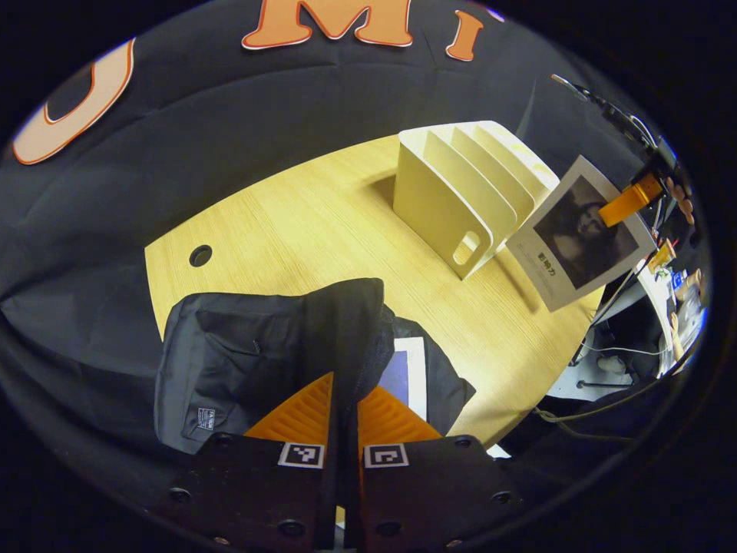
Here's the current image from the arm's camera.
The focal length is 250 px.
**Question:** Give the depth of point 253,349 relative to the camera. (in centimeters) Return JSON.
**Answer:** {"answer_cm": 29.4}

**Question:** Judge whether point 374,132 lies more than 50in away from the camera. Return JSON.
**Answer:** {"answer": false}

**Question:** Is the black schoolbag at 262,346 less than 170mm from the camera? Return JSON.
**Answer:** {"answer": false}

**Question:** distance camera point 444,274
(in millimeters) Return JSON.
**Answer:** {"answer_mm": 432}

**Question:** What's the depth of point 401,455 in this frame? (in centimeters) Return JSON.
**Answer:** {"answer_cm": 6.1}

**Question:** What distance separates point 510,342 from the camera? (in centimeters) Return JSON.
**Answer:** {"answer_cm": 37.4}

